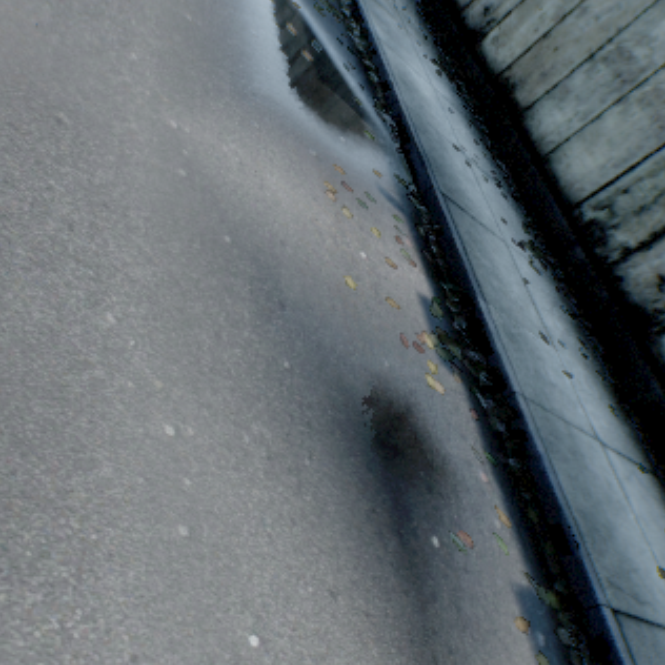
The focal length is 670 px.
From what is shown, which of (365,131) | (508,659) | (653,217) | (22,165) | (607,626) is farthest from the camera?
(653,217)

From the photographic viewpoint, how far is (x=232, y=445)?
3.41 metres

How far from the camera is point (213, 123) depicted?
211 inches

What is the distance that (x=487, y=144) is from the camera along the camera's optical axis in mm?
11985

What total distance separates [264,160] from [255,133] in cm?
35

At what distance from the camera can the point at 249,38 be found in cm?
708

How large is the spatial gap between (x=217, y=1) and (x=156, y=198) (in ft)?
12.7

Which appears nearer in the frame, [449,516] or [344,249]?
[449,516]

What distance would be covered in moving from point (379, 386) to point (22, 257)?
107 inches

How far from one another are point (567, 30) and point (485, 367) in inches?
315

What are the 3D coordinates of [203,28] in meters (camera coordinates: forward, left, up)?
(6.32, 1.25, 2.84)

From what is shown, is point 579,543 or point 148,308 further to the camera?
point 579,543

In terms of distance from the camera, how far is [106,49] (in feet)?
15.6

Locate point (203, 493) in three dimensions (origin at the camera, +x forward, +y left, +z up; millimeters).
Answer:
(3071, 618, -758)

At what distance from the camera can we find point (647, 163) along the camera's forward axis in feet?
32.9

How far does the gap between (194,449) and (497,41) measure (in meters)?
12.2

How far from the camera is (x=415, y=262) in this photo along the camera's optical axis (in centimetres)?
692

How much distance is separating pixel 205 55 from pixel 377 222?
7.31 ft

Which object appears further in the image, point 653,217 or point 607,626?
point 653,217

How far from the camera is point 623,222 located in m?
9.88

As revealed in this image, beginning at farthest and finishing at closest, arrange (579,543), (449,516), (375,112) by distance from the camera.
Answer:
(375,112) > (579,543) > (449,516)

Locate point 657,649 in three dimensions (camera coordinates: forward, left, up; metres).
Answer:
(5.38, -2.35, -2.37)

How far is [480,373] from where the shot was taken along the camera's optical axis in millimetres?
6468
